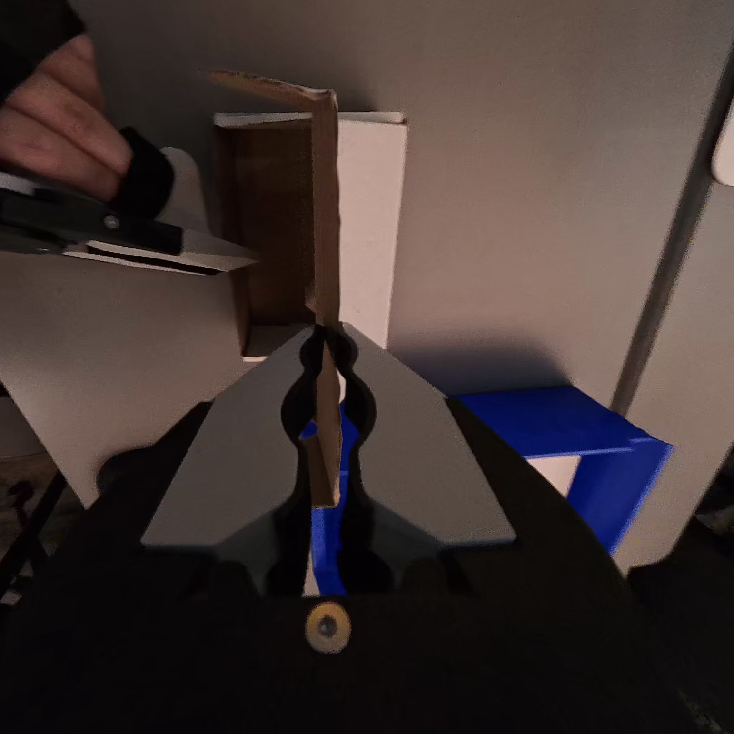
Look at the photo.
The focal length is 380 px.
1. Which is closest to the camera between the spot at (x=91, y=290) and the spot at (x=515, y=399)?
The spot at (x=91, y=290)
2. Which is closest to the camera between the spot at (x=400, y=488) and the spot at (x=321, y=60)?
The spot at (x=400, y=488)
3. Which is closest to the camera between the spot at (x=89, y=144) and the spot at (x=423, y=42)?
The spot at (x=89, y=144)
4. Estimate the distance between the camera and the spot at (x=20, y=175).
Approx. 14 cm
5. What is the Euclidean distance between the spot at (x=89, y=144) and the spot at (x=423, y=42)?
Approx. 21 cm
